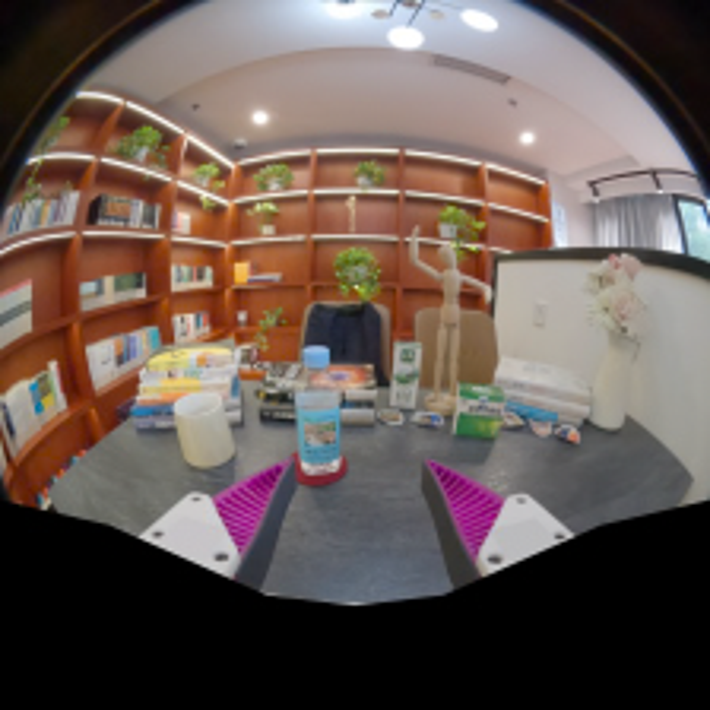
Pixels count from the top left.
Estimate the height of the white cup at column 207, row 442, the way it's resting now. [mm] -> 86
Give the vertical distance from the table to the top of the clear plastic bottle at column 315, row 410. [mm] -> 168
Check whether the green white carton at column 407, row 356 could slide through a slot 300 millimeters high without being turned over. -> Yes.
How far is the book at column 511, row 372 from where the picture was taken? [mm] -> 530
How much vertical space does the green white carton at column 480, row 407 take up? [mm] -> 83
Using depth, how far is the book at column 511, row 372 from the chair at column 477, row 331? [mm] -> 649
